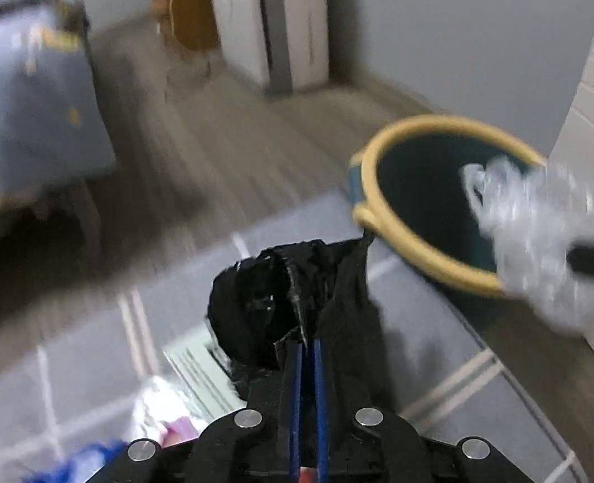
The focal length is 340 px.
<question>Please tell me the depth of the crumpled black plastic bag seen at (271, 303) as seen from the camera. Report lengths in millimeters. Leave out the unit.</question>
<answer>151</answer>
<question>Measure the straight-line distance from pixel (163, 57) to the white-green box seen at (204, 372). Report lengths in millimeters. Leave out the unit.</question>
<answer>1690</answer>
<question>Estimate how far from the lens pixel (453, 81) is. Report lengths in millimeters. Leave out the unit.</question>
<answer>685</answer>
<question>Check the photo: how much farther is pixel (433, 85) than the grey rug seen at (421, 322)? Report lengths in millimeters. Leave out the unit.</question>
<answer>480</answer>
